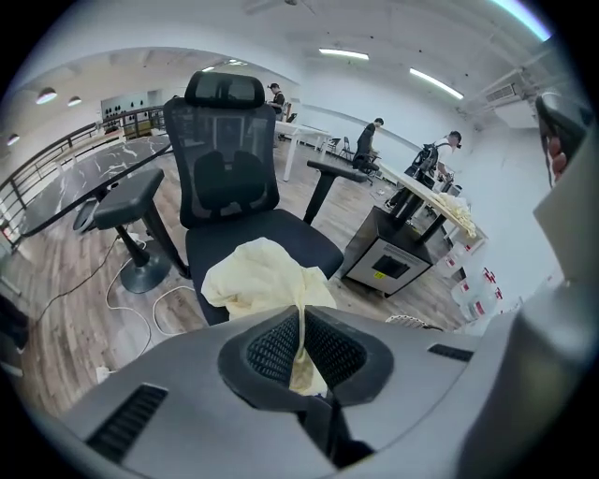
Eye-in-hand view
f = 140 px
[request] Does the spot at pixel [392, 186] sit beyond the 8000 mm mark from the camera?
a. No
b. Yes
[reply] a.
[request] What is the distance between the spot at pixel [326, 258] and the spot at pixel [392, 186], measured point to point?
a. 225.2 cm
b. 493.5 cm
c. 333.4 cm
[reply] b.
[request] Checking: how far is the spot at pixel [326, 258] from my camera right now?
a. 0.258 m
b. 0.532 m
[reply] b.
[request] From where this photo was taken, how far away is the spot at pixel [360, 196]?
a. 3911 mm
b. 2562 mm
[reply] b.
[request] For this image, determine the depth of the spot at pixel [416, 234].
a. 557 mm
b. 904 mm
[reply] b.
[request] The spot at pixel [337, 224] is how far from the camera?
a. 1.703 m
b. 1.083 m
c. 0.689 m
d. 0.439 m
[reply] a.
